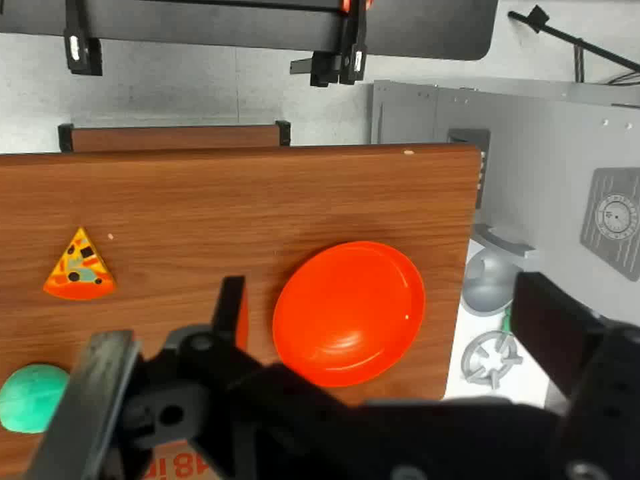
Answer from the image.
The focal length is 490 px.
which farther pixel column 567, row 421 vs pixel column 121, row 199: Pixel column 121, row 199
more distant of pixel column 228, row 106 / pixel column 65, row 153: Pixel column 228, row 106
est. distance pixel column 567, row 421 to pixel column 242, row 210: 43.7 centimeters
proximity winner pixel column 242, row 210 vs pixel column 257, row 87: Pixel column 242, row 210
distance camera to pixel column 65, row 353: 48.7 centimeters
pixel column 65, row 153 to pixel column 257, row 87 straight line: 81.8 centimeters
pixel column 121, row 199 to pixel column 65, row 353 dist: 17.3 centimeters
